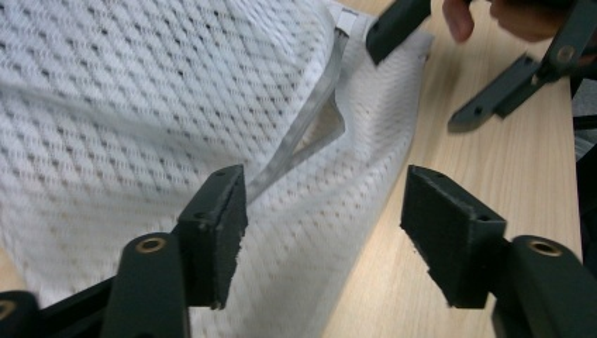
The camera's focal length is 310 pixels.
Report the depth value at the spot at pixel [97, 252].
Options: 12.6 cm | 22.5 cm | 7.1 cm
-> 12.6 cm
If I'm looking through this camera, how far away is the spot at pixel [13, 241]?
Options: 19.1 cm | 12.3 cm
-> 12.3 cm
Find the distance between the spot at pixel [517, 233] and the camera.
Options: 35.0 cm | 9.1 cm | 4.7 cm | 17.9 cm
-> 17.9 cm
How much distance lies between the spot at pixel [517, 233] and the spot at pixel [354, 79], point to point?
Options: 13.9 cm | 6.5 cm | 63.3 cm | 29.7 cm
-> 13.9 cm
